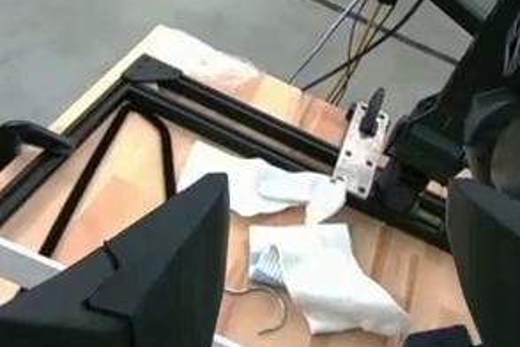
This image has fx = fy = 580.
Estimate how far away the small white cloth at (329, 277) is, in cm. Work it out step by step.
True size ≈ 12.0 cm
Opposite edges: (329, 225), (329, 331)
Size in pixels = 331 - 225 = 106 px
Distance = focal length · true size / size in pixels = 580 · 12.0 / 106 = 65.7 cm
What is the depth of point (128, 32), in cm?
223.4
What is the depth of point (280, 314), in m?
0.578
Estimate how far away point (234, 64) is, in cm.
86.5
